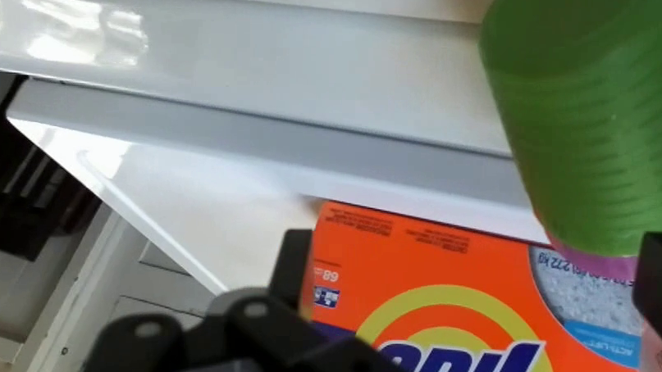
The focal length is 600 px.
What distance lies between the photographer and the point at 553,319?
0.37 meters

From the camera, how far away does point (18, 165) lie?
161.1 cm

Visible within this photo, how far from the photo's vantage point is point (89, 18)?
12.88 inches

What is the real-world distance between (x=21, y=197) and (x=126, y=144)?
1.26 m

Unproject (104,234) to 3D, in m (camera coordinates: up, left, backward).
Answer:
(-0.121, 0.556, -1.512)

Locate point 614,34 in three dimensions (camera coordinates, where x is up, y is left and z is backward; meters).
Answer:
(0.041, -0.076, -0.158)

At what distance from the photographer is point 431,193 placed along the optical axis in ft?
1.25

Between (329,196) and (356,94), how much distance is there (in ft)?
0.45

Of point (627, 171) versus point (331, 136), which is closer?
point (627, 171)

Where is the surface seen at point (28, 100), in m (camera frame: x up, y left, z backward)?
(0.069, 0.242, -0.494)

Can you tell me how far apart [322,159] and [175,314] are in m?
1.15

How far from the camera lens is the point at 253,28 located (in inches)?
11.29

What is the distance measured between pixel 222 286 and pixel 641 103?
0.72 m

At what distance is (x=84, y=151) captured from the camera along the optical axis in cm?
51.5

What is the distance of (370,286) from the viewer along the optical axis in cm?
40.1

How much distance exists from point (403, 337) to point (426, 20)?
21.5 centimetres

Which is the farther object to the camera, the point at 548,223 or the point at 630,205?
the point at 548,223

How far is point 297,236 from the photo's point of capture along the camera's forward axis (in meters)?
0.15

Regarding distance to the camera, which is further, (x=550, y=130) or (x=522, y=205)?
(x=522, y=205)

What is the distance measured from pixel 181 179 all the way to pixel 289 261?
0.38 meters

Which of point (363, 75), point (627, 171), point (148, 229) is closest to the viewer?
point (627, 171)

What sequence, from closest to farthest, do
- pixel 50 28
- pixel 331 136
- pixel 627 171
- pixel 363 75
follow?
1. pixel 627 171
2. pixel 363 75
3. pixel 50 28
4. pixel 331 136

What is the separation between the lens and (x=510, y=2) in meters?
0.18
